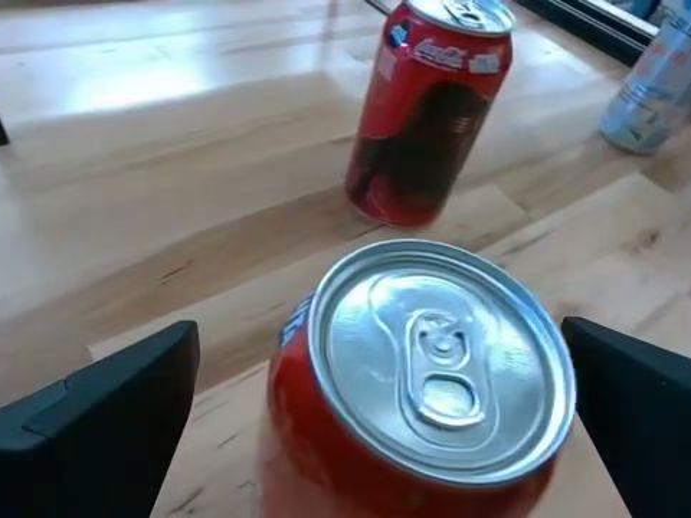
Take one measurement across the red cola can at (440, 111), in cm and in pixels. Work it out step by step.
True span: about 6.2 cm
Edges: (367, 92), (483, 122)
Span in pixels = sqrt((483 - 367)^2 + (122 - 92)^2) = 120 px
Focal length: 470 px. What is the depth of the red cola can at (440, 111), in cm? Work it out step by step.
Depth = focal length * true span / span in pixels = 470 * 6.2 / 120 = 24.3 cm
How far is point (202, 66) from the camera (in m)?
0.38
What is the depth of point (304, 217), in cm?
28.5
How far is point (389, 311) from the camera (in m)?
0.09
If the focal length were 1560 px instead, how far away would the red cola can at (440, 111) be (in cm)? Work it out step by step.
Depth = focal length * true span / span in pixels = 1560 * 6.2 / 120 = 80.6 cm
